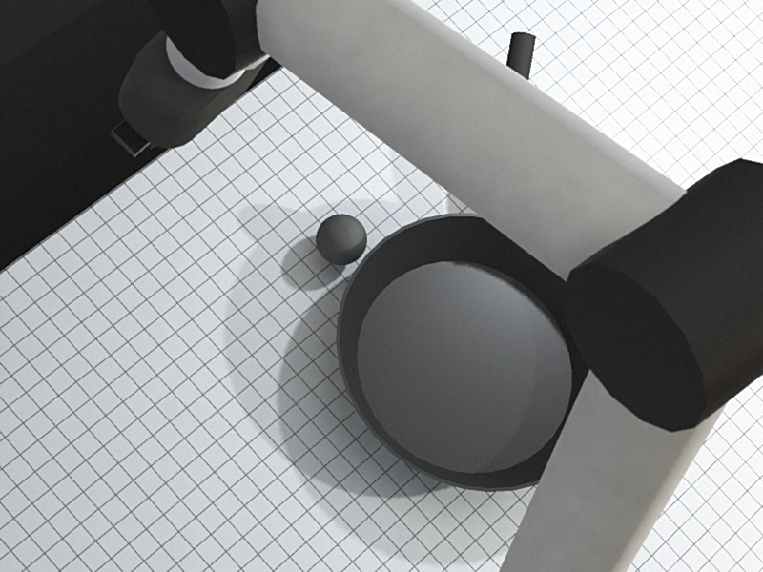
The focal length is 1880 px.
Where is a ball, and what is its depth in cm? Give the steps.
Pixel: (341, 239)
Edge pixels: (323, 221), (359, 257)
Size in the image = √((359 − 323)² + (257 − 221)²) = 51 px
True size ≈ 4.2 cm
Distance = focal length × true size / size in the image = 1880 × 4.2 / 51 = 154.8 cm
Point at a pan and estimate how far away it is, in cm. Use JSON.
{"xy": [461, 347], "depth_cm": 156.4}
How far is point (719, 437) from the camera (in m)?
1.597
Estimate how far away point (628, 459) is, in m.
0.936
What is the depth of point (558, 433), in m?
1.553
